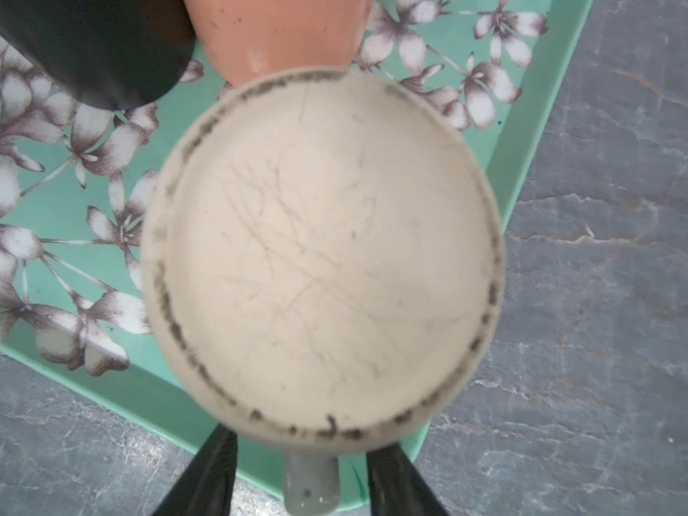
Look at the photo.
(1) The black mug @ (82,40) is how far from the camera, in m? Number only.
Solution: 0.115
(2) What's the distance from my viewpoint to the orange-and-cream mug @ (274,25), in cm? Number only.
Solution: 11.3
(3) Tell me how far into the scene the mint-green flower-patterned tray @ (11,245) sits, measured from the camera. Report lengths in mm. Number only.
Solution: 147
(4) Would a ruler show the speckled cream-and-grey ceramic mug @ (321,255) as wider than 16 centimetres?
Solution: no
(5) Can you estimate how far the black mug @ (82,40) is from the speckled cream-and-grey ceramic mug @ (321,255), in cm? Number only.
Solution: 12.8
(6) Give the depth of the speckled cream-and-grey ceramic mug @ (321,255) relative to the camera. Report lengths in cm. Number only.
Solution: 5.9
